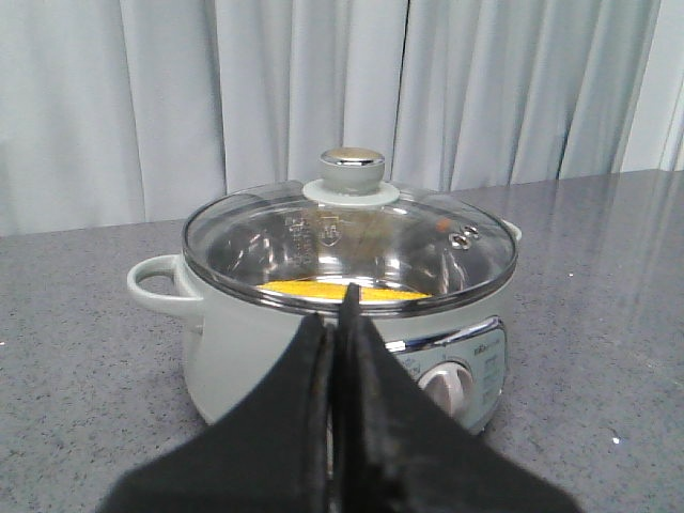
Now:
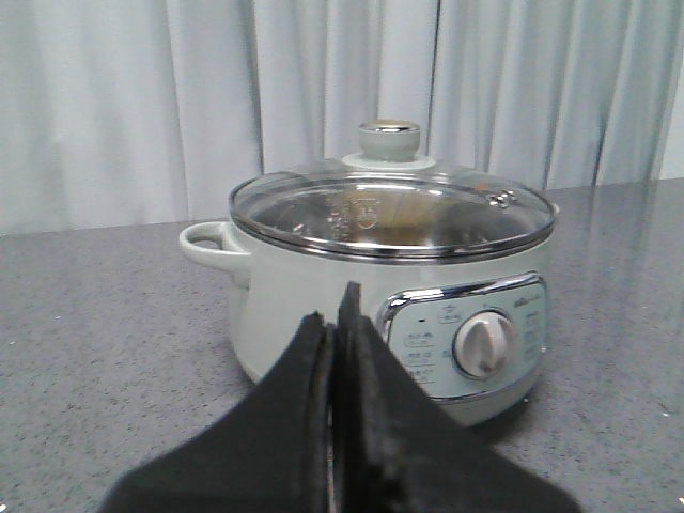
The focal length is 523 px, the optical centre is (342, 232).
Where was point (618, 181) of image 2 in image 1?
[581, 174]
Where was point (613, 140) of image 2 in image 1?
[577, 135]
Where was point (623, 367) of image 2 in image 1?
[580, 389]
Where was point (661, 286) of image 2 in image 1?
[618, 296]
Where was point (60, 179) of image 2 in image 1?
[5, 181]
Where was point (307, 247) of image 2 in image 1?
[261, 299]
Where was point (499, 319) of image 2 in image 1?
[458, 369]
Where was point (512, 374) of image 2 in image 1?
[470, 420]
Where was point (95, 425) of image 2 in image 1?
[41, 474]
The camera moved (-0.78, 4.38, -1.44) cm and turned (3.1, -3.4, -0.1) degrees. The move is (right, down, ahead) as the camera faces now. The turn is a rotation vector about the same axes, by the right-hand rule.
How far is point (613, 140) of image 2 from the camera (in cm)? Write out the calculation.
Match in image 1: (577, 135)
Lens distortion: small
Without the rotation = (577, 135) rotated by (-3.1, 3.4, 0.1) degrees = (613, 162)
Disparity in y = 162 - 140 = 22 px
Pixels from centre = 162 - 232 = -70 px
Depth = (focal length × move down - pixels from centre × move ahead) / disparity = (523 × 4.38 - (-70) × (-1.44)) / 22 = (2290.74 - 100.8) / 22 = 2189.94 / 22 = 99.5 cm
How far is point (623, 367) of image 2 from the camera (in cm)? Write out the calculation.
Match in image 1: (580, 389)
Lens distortion: small
Without the rotation = (580, 389) rotated by (-3.1, 3.4, 0.1) degrees = (623, 426)
Disparity in y = 426 - 367 = 59 px
Pixels from centre = 426 - 232 = 194 px
Depth = (focal length × move down - pixels from centre × move ahead) / disparity = (523 × 4.38 - 194 × (-1.44)) / 59 = (2290.74 - (-279.36)) / 59 = 2570.1 / 59 = 43.6 cm
